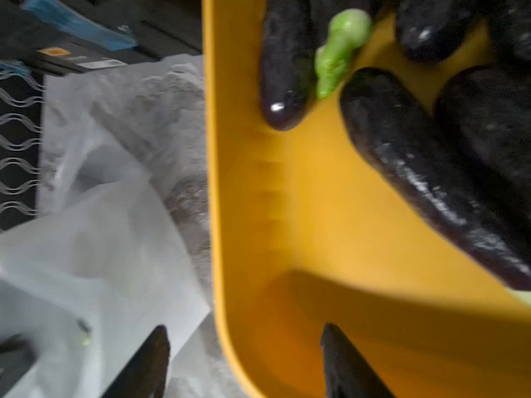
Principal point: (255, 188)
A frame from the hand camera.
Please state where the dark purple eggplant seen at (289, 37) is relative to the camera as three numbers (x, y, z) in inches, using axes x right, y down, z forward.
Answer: (1.1, -3.7, 7.5)
